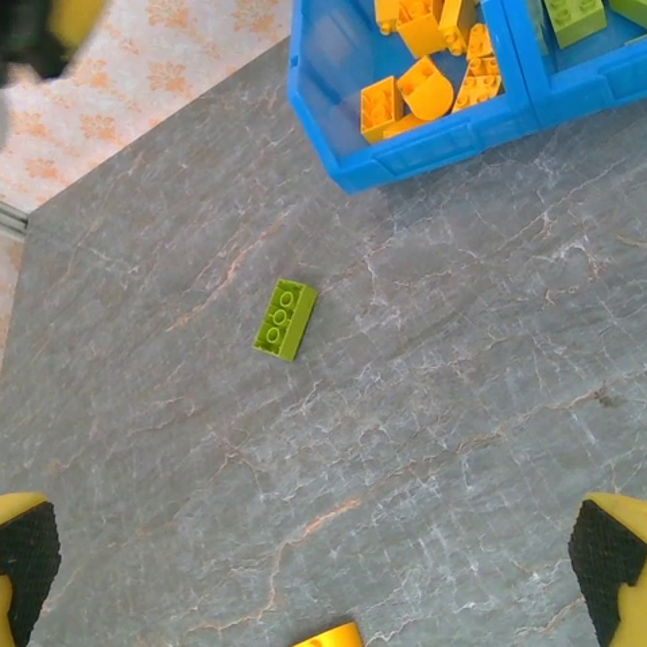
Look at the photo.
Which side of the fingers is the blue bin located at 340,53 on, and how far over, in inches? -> Right: 0.9 inches
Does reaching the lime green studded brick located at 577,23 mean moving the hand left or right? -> Right
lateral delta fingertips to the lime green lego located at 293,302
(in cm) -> Left: 1.6 centimetres
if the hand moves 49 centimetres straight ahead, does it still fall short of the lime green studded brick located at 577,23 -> No
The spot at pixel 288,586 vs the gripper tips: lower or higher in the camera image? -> Lower
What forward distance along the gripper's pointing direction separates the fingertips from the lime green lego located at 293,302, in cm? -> 33.3 centimetres
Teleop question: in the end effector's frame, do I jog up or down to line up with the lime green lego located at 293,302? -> Down
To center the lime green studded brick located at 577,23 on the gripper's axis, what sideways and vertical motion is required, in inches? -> Right: 7.4 inches / up: 3.9 inches
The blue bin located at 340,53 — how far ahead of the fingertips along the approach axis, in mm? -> 425 millimetres
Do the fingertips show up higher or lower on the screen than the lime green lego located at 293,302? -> Lower
